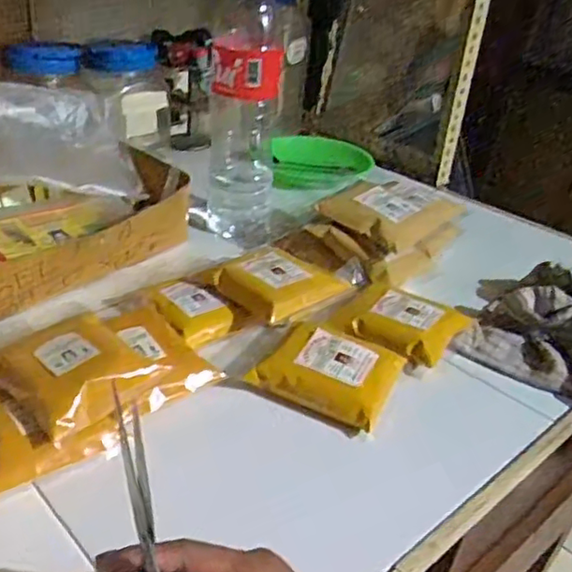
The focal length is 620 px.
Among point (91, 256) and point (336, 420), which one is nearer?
point (336, 420)

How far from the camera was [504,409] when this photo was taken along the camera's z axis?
0.578 meters

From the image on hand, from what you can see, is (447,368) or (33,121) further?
(33,121)

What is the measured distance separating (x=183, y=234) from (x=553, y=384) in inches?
17.62

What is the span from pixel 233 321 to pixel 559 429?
32.2 centimetres

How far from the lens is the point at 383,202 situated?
0.770 metres

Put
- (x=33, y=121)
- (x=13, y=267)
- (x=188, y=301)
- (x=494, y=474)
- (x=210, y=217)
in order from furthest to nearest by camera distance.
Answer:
(x=210, y=217) → (x=33, y=121) → (x=188, y=301) → (x=13, y=267) → (x=494, y=474)

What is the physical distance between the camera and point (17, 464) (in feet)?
1.412

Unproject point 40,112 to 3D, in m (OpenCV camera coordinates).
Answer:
(-0.300, -0.211, 0.752)

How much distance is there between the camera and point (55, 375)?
462 mm

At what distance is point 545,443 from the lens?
56.6cm

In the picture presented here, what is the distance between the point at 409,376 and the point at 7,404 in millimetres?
363

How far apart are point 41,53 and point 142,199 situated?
1.020 feet

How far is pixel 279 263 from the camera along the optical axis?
0.659 metres

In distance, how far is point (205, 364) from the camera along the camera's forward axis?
554 mm

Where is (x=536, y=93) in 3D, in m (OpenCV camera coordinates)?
(0.339, -0.260, 0.896)

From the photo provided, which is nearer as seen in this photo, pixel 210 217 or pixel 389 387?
pixel 389 387

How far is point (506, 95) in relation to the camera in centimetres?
97.5

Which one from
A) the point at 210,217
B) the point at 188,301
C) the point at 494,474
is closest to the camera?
the point at 494,474

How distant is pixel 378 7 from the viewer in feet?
3.704

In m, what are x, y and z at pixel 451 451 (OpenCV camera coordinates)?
(0.135, 0.137, 0.512)

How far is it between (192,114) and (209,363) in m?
0.682

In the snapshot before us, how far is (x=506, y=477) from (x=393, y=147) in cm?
75.9
